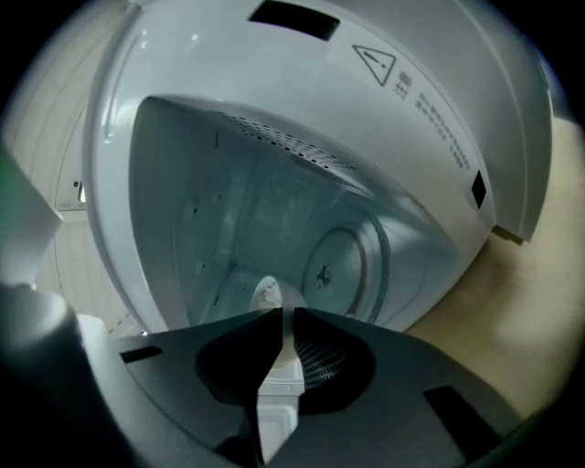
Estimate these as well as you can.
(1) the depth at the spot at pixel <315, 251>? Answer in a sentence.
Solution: The depth is 291 mm.
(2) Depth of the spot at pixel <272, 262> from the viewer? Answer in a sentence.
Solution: Its depth is about 352 mm.
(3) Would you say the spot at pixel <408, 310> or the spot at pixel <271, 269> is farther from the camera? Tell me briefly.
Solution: Farther: the spot at pixel <271, 269>
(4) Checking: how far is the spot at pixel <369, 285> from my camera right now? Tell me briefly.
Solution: Somewhere near 137 mm.
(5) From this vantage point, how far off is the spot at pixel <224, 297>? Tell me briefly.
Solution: 277 mm from the camera.
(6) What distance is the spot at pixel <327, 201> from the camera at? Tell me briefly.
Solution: Looks like 258 mm.
